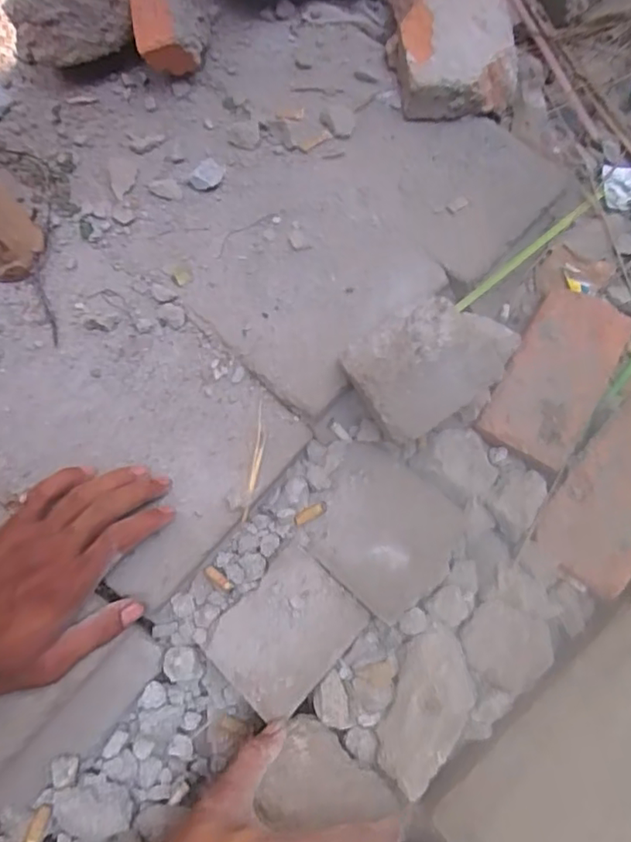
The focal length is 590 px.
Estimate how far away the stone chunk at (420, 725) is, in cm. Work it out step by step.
Edge pixels: (455, 636), (400, 790)
Actual size: about 11.5 cm
Size in pixels = sqrt((455 - 400)^2 + (790 - 636)^2) = 164 px
Distance from the camera = focal length * actual size / size in pixels = 590 * 11.5 / 164 = 41.4 cm
